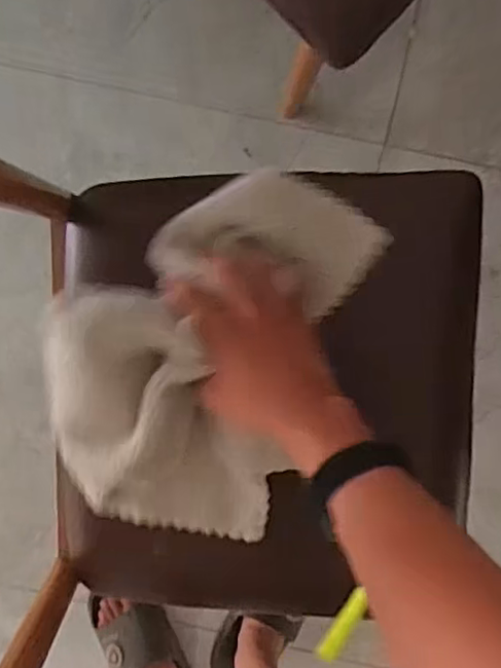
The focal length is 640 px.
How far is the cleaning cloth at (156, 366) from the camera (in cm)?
49.3
